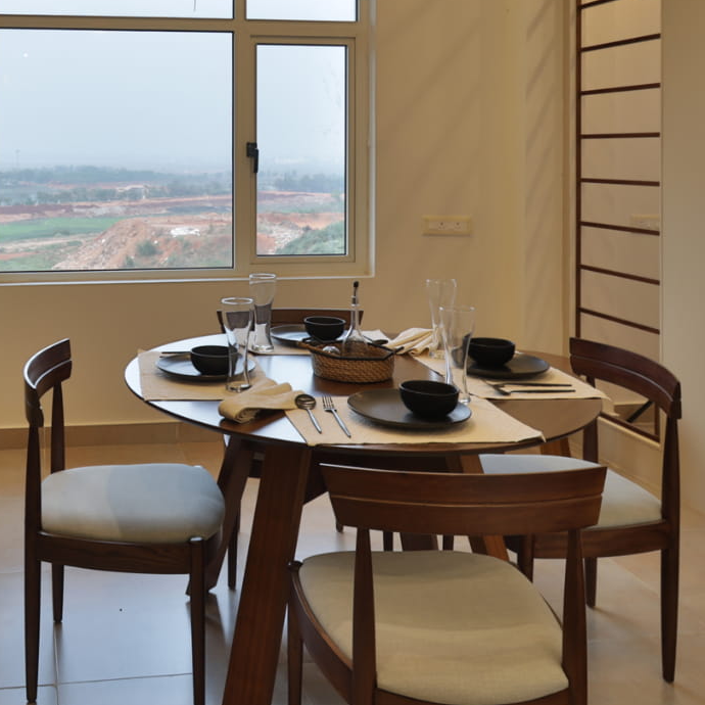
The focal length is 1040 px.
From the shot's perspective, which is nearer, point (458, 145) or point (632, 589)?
point (632, 589)

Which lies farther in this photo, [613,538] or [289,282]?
[289,282]

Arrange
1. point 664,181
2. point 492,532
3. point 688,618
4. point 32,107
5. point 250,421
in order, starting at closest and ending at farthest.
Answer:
point 492,532 → point 250,421 → point 688,618 → point 664,181 → point 32,107

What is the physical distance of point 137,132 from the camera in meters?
4.81

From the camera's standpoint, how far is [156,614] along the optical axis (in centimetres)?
288

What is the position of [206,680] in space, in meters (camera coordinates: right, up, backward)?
(-0.35, -0.79, -2.50)

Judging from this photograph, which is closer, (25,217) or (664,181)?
(664,181)

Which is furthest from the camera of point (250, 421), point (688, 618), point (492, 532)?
point (688, 618)

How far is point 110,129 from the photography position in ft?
15.7

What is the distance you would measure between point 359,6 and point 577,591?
3804mm

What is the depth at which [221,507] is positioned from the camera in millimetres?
2437

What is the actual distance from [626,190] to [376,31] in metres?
1.35

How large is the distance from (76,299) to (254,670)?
2770mm

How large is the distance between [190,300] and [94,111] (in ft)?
3.21

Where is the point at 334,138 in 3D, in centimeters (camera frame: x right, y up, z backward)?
(-9, 102, -497)

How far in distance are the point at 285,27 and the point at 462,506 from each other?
145 inches

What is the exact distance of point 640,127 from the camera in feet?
15.0

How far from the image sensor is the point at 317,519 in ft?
12.2

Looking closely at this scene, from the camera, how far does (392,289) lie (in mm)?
4892

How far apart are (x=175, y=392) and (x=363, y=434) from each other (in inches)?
21.3

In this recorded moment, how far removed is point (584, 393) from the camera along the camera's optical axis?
7.94 feet

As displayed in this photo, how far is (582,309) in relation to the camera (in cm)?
480

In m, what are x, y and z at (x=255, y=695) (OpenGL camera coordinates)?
(-0.21, -0.73, -2.22)
